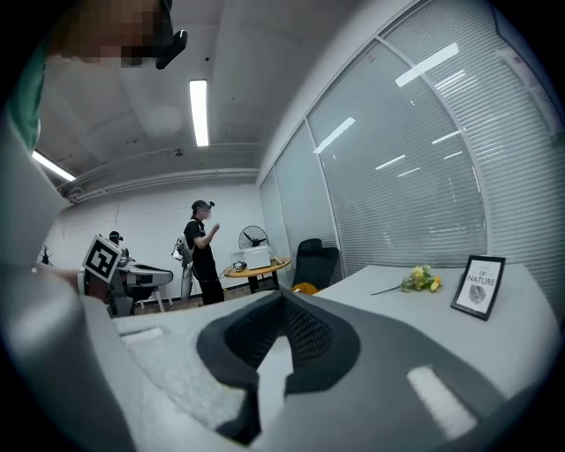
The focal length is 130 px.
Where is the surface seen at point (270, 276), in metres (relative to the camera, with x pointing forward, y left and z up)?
(3.321, 0.309, -1.323)

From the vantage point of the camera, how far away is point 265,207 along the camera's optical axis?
310.1cm

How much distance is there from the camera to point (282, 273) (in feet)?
8.66

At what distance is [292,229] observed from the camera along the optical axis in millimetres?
2038

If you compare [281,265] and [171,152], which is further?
[171,152]

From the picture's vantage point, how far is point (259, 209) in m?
3.38

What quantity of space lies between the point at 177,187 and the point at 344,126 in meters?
3.64

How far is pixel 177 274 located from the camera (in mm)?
2473

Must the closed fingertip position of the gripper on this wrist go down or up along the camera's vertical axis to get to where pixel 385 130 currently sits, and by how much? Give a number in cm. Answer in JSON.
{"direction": "up", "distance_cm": 70.8}

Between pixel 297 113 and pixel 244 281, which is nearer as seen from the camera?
pixel 297 113

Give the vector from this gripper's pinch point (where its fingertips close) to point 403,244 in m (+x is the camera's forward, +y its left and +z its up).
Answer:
(0.583, -0.803, -0.072)

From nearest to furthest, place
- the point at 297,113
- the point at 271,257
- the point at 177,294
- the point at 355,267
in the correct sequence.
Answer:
1. the point at 355,267
2. the point at 297,113
3. the point at 271,257
4. the point at 177,294

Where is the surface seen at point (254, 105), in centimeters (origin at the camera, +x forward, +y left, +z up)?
(213.5, 56.6, 246.1)

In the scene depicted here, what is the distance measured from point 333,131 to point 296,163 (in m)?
0.72

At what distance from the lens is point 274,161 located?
225.8cm

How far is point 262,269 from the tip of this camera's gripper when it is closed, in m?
1.56

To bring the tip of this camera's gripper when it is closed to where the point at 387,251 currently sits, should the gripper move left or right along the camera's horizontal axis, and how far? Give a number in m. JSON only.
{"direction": "right", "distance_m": 0.762}

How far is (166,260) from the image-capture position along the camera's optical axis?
2.43 meters

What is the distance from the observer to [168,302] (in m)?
2.23

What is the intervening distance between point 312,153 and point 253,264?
1.51 m

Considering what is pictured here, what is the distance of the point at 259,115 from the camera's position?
7.831 feet

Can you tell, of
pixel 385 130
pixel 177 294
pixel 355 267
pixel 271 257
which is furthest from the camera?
pixel 177 294

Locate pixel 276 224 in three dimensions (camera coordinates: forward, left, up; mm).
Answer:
(2612, 113, 25)

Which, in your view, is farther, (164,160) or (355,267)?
(164,160)

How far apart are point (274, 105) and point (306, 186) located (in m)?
1.85

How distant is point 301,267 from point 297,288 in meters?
0.29

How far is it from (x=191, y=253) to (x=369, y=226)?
1.77 m
